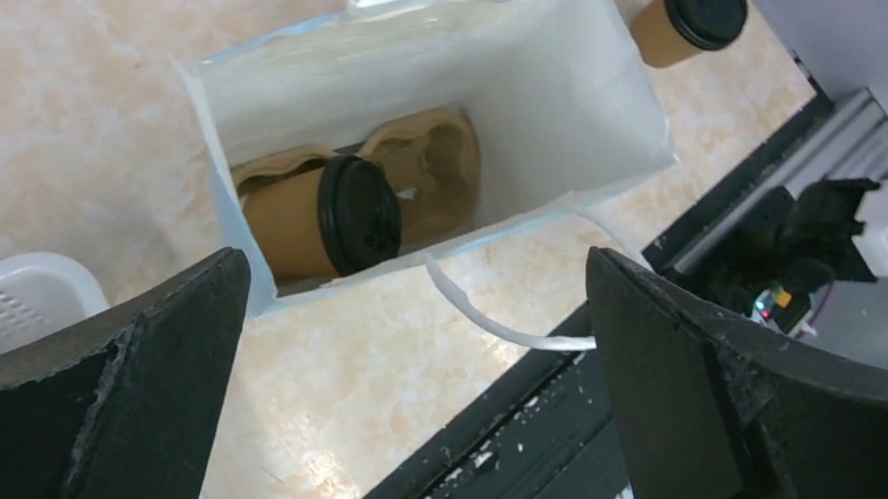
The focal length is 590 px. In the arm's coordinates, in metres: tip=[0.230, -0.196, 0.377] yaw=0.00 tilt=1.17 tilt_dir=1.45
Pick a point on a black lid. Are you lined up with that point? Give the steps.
Black lid: at (359, 213)
Spot straight below the gripper: (297, 331)
Offset right in the image ≈ 0.028 m
Offset up in the image ≈ 0.073 m
Image right, in the arm's axes = (cos(yaw), sin(yaw)) = (cos(0.00), sin(0.00)) = (1.000, 0.000)
Image up, in the arm's axes = (-sin(yaw), cos(yaw)) = (0.000, 1.000)
Move = offset right · image right + offset up · image up = 0.028 · (1.000, 0.000) + 0.073 · (0.000, 1.000) = (0.028, 0.073) m
Target = tip + move = (0.230, -0.196) + (0.028, 0.073) = (0.258, -0.123) m
Length of the move = √(0.028² + 0.073²) = 0.078 m
Lined up (within 0.02 m)? 0.078 ≥ 0.02, so no
